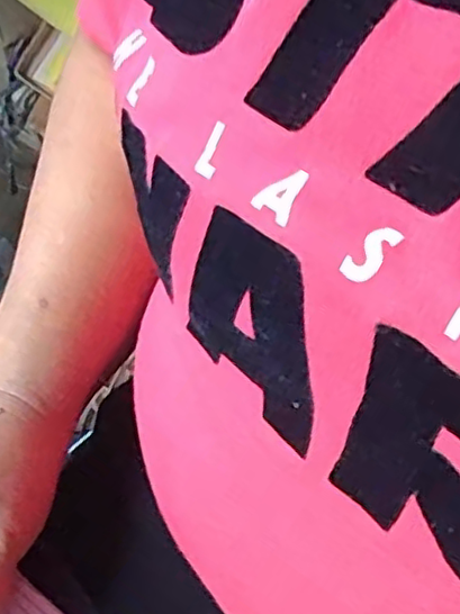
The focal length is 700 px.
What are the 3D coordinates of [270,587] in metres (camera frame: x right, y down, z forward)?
(0.013, 0.087, 0.210)

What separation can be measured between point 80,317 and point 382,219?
0.184m

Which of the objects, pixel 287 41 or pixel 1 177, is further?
pixel 1 177

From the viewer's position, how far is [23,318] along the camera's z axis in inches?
11.71

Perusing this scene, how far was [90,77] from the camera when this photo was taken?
1.091ft

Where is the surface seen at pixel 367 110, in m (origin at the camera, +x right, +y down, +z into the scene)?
(0.028, -0.039, 0.149)

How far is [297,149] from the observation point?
15.5cm

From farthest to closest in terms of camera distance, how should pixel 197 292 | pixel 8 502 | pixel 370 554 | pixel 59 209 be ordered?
pixel 59 209
pixel 8 502
pixel 197 292
pixel 370 554

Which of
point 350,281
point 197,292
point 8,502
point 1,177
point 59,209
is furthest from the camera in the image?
point 1,177

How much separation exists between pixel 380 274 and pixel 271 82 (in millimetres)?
54

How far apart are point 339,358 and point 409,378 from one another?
0.062ft

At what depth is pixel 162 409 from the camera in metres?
0.255

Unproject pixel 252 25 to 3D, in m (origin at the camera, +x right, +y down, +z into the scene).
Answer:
(0.005, -0.063, 0.167)

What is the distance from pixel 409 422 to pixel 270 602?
0.334ft

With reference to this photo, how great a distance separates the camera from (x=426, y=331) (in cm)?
13.1

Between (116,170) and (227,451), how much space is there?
0.157m

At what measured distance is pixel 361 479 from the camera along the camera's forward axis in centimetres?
16.1

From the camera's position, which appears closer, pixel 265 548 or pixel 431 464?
pixel 431 464

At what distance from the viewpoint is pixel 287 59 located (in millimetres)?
161

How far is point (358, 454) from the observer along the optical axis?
0.525ft

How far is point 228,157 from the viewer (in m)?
0.168

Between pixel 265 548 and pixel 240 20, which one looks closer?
pixel 240 20

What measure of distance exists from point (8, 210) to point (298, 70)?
101.7cm
